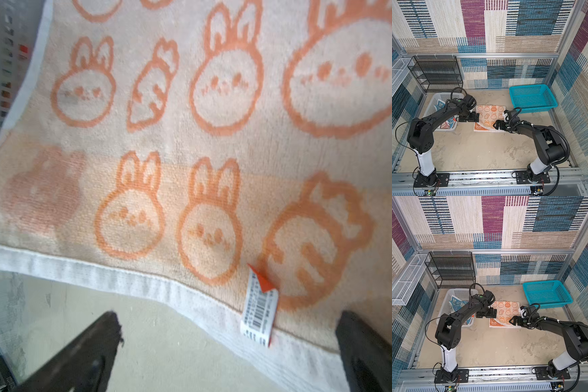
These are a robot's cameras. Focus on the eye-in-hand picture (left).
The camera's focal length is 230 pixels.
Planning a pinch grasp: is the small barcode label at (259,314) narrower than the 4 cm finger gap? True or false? true
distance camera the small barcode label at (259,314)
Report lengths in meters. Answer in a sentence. From where the picture was taken, the small barcode label at (259,314) is about 0.118 m away.
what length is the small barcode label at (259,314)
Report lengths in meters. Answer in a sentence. Measured along its longest side, the small barcode label at (259,314) is about 0.034 m.
